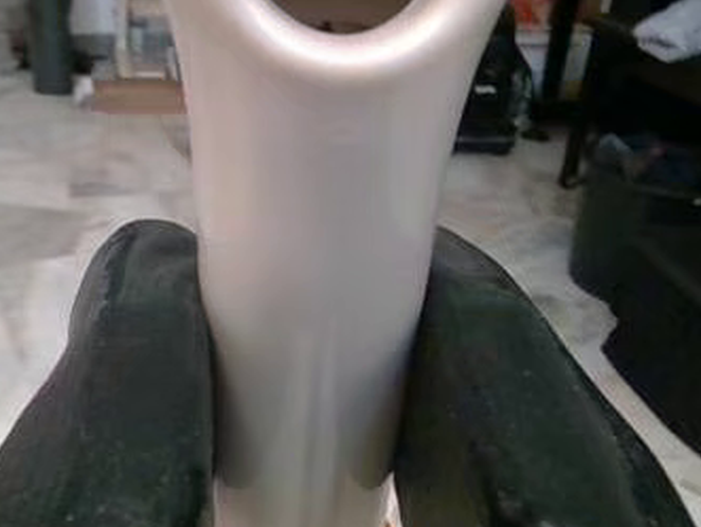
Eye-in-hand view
**Question:** Depth of the surface at (x=325, y=494) from the viewer? Tell me briefly.
**Answer:** Depth: 8.8 cm.

**Question:** What's the distance to the surface at (x=234, y=269) from the camera position? Tell me briefly.
**Answer:** It's about 7.2 cm away.

**Question:** Tell me the distance between the surface at (x=329, y=255) and the surface at (x=234, y=269). Tell me briefly.
**Answer:** Roughly 0.9 cm in a straight line.

**Question:** Depth of the surface at (x=316, y=128) from the viewer? Tell me briefly.
**Answer:** Approximately 6.2 cm.

**Question:** What's farther from the viewpoint: the surface at (x=314, y=498) or the surface at (x=206, y=26)? Tell me briefly.
**Answer:** My answer is the surface at (x=314, y=498).

